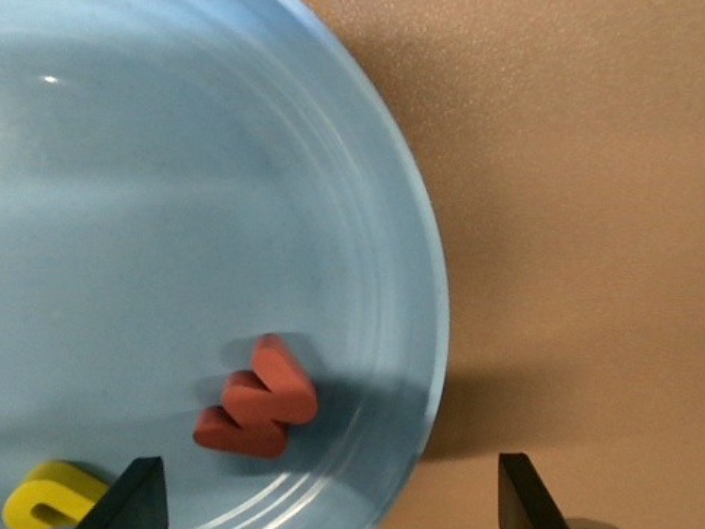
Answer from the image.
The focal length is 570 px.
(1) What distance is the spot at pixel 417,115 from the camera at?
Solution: 14.1 centimetres
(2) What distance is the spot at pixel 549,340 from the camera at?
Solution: 16.3 centimetres
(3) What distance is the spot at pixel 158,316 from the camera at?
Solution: 15.1 centimetres
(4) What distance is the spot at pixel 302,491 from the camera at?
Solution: 16.2 centimetres
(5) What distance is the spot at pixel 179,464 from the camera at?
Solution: 16.4 centimetres
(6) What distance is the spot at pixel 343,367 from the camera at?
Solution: 15.4 centimetres
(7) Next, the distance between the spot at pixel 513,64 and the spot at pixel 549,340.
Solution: 7.8 centimetres
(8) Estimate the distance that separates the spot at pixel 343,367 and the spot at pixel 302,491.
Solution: 3.9 centimetres
